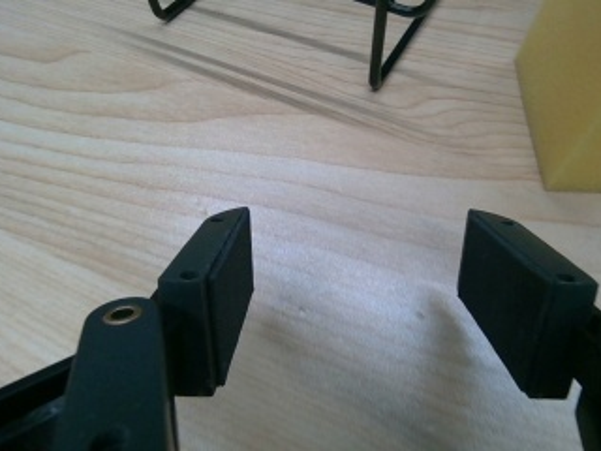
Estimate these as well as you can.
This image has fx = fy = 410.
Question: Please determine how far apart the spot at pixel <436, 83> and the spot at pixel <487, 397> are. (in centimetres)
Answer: 11.7

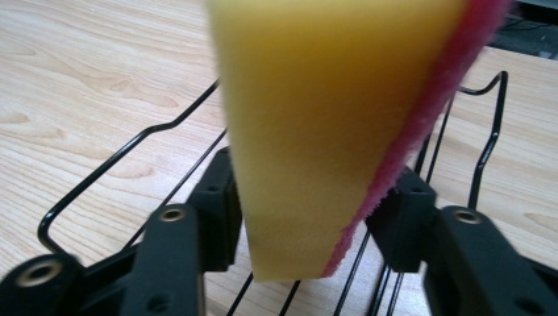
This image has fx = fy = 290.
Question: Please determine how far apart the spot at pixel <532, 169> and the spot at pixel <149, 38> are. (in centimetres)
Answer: 32.8

